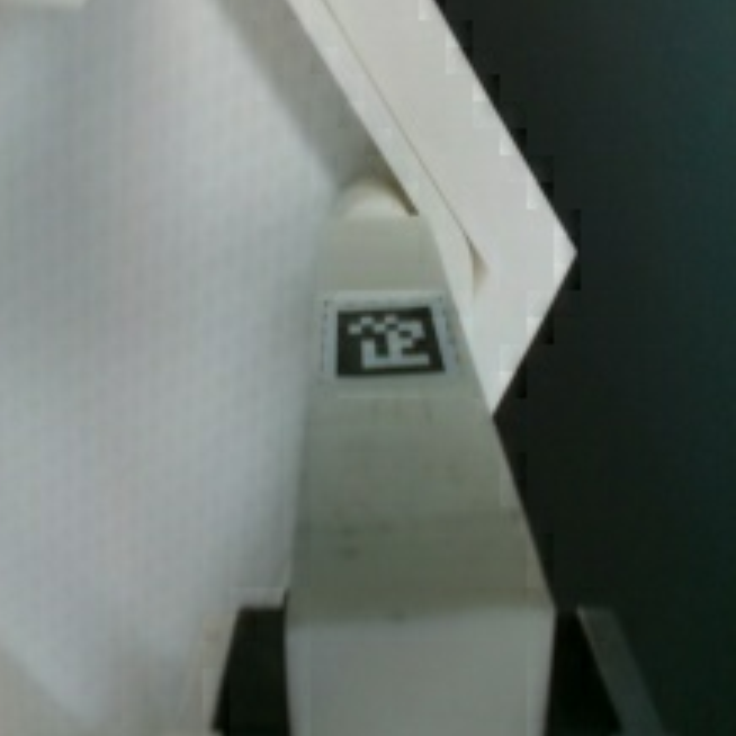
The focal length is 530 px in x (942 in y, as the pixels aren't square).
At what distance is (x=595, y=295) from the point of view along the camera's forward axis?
202 mm

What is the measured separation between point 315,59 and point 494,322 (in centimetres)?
7.7

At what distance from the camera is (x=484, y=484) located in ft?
0.250

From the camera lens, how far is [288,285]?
191 mm

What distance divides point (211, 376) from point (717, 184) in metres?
0.192

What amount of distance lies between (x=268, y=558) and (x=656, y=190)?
6.53 inches

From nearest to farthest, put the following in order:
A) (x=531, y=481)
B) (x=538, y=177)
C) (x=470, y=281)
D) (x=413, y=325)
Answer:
(x=413, y=325), (x=470, y=281), (x=538, y=177), (x=531, y=481)

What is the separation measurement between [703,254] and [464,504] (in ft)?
0.578

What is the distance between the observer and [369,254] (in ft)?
0.412

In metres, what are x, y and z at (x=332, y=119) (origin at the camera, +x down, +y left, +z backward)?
(-0.048, 0.012, -0.182)

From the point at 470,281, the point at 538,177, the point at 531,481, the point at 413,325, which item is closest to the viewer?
the point at 413,325

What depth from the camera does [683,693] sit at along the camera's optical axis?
9.46 inches

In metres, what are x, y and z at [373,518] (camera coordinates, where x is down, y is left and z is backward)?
(0.011, -0.001, -0.072)

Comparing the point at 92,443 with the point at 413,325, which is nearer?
the point at 413,325

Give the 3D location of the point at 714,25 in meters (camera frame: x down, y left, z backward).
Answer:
(-0.068, -0.123, -0.188)

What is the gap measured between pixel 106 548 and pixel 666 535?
0.225m

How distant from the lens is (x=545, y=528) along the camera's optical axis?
218mm

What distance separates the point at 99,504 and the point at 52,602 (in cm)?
3.0

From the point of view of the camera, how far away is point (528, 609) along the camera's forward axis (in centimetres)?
6.4

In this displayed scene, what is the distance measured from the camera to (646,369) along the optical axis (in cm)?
21.0

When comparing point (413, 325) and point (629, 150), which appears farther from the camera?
point (629, 150)

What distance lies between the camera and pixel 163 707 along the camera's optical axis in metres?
0.216

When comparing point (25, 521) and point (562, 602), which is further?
point (562, 602)
